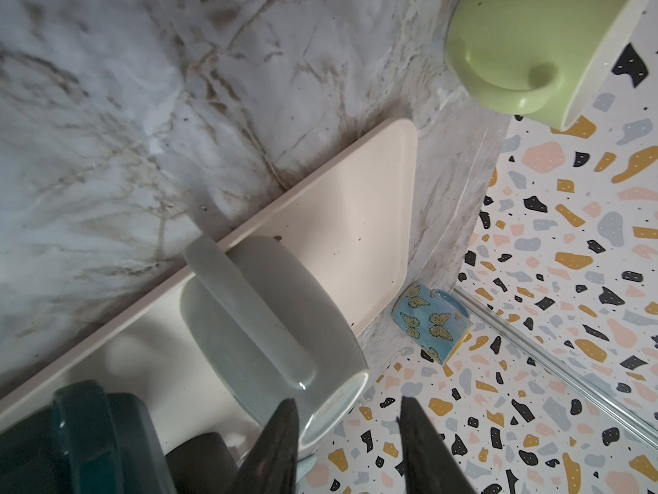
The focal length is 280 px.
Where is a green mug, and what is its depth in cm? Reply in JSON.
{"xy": [533, 43], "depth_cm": 17.6}
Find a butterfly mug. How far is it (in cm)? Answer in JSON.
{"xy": [432, 318], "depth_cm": 46.2}
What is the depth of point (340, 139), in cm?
19.7
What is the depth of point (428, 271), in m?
0.546
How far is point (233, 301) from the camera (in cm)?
12.4
